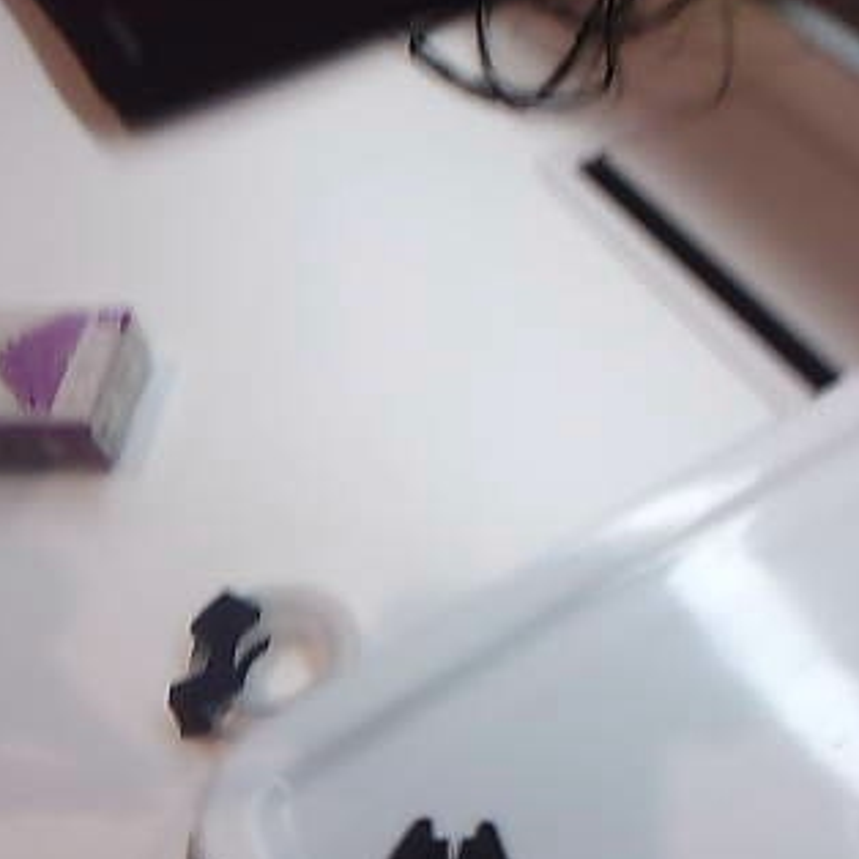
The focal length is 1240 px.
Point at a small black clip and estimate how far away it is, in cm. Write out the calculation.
Position in the image: (225, 646)
Opposite edges: (178, 720), (248, 603)
Apparent span = √((248 − 178)² + (720 − 603)²) = 136 px
Real span ≈ 3.7 cm
Depth = focal length × real span ÷ apparent span = 1240 × 3.7 ÷ 136 = 33.7 cm
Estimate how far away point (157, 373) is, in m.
0.458
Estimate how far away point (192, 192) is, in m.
0.525
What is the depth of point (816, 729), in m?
0.188
